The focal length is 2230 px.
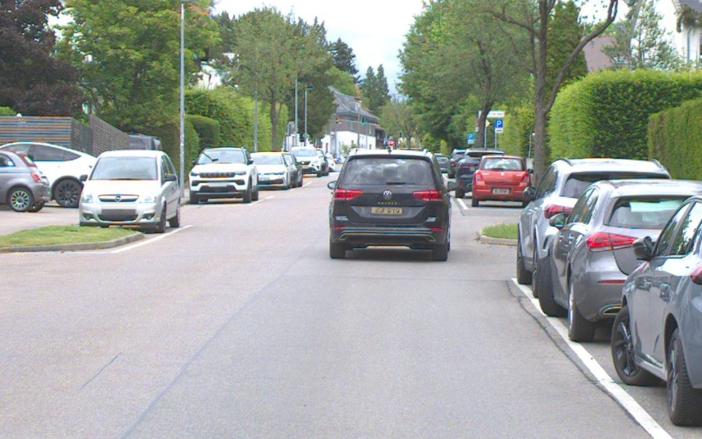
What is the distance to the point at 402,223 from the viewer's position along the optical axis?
32.0 m

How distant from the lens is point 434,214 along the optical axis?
32.1 meters

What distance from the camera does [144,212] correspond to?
43.0 m

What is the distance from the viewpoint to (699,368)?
1324 centimetres

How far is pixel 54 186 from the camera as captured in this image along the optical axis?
175 ft

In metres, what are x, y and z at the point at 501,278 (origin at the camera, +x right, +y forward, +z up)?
(1.91, 28.27, -0.75)

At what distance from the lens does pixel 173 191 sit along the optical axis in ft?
142

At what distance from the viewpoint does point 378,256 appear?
32.3 meters

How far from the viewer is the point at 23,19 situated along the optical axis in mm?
78583

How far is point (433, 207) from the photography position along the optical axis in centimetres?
3207
